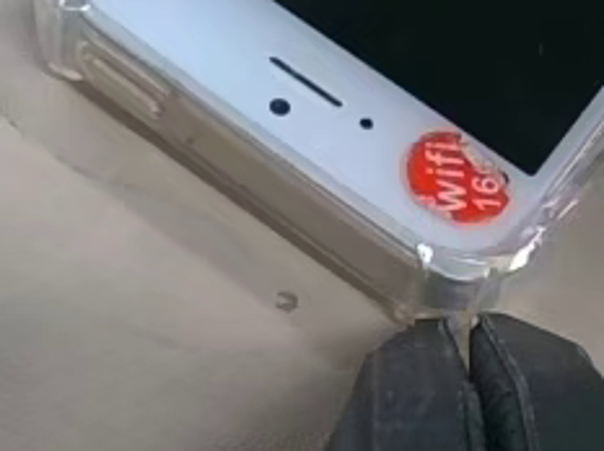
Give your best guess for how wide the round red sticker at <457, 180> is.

1.1 centimetres

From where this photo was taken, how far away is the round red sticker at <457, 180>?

10.5 centimetres

